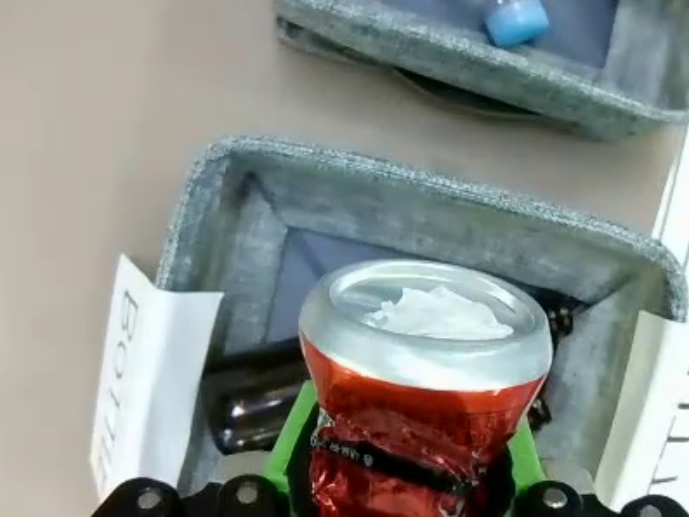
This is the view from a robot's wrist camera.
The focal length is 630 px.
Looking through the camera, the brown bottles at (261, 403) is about 30 centimeters away.
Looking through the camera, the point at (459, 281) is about 13 centimeters away.
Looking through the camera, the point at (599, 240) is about 25 centimeters away.
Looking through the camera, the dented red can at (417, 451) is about 11 centimeters away.
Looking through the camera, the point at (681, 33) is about 29 centimeters away.
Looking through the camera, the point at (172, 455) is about 30 centimeters away.
